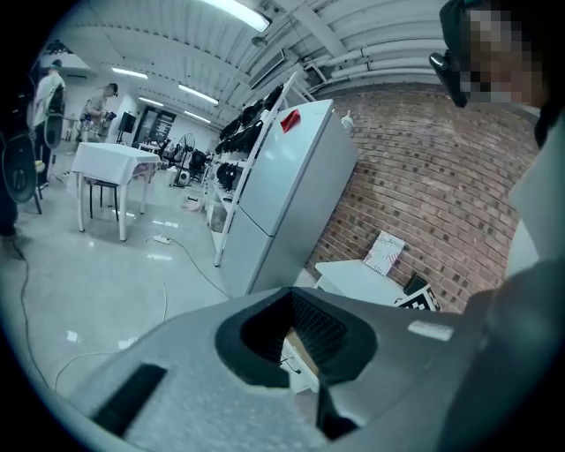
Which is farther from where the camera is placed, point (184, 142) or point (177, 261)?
point (184, 142)

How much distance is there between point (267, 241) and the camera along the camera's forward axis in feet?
2.441

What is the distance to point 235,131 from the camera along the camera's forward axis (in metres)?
1.818

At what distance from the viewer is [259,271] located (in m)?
0.820

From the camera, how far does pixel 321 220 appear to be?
1.006 meters

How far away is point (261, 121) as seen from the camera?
958 mm

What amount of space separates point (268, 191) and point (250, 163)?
1.315 feet

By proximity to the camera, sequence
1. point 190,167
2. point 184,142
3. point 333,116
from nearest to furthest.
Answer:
1. point 333,116
2. point 184,142
3. point 190,167

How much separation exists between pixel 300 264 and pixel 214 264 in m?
0.838

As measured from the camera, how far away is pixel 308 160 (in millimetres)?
663

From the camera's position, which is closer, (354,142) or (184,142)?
(354,142)

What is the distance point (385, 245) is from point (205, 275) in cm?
141.7

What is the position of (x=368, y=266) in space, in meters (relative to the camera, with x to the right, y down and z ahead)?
(0.533, 0.285, 0.757)

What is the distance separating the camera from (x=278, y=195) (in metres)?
0.725

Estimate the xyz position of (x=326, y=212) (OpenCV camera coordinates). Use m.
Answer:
(0.311, -0.076, 1.002)

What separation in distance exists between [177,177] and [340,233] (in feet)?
13.152

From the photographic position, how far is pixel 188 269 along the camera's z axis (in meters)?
0.982
